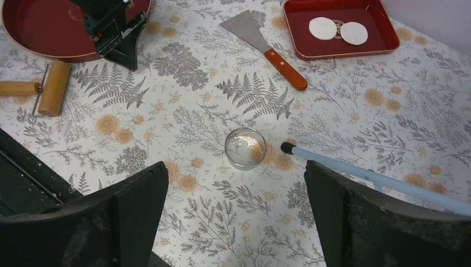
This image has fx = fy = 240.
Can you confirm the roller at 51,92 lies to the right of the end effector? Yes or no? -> no
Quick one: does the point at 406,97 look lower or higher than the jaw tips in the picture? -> higher
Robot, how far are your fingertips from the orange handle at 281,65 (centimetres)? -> 39 centimetres
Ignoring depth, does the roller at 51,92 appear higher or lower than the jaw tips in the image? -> higher
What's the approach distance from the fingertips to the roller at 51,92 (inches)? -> 10 inches
